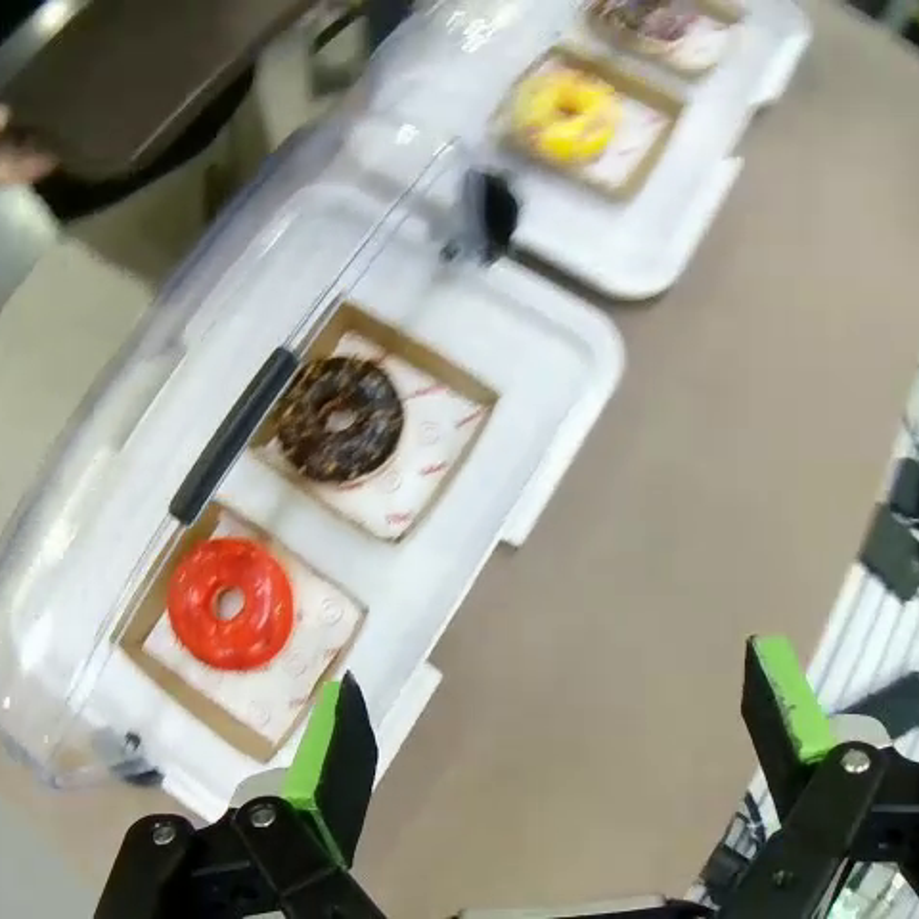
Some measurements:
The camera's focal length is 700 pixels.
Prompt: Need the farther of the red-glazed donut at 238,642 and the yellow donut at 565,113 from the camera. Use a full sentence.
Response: Between the red-glazed donut at 238,642 and the yellow donut at 565,113, the greater distance from the camera belongs to the yellow donut.

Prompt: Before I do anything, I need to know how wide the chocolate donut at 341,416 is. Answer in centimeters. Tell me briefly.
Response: The chocolate donut at 341,416 has a width of 8.9 centimeters.

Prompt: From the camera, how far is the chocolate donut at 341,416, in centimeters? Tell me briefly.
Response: The chocolate donut at 341,416 sits 47.6 centimeters from the camera.

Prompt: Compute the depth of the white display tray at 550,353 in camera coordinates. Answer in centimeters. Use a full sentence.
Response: The white display tray at 550,353 has a depth from the camera of 51.3 centimeters.

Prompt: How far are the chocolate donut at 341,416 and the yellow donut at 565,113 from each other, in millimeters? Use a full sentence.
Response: Taking depth into account, the chocolate donut at 341,416 and the yellow donut at 565,113 are 325 millimeters apart.

